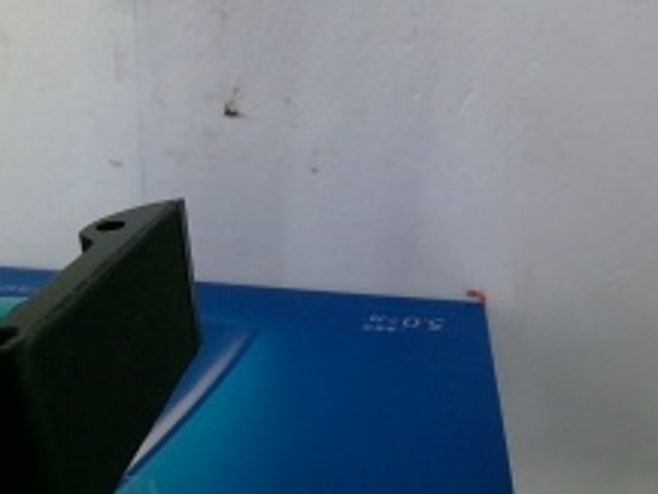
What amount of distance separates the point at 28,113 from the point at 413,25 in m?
0.172

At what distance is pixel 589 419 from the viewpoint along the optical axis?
30.8cm

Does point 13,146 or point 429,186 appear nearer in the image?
point 429,186

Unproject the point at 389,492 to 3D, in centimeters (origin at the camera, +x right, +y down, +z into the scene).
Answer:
(1.6, 6.4, 17.5)

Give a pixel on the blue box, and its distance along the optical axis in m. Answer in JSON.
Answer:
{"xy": [341, 428], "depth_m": 0.203}

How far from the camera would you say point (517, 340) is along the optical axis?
302mm

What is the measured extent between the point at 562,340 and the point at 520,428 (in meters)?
0.050

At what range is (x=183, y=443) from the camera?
0.196 metres

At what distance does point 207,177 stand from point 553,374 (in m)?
0.184

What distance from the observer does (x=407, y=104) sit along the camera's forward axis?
27.7 cm

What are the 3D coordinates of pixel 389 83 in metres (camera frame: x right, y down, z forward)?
(0.026, -0.069, 0.275)

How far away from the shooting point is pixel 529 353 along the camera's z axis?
0.302 meters

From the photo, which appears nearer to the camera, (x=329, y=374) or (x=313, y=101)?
(x=329, y=374)

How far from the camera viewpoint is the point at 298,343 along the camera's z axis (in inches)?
10.09

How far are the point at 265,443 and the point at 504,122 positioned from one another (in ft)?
0.534

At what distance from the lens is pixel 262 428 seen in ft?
0.666

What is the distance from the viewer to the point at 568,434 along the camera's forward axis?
31.2 cm

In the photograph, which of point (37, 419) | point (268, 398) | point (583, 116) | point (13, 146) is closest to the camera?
point (37, 419)
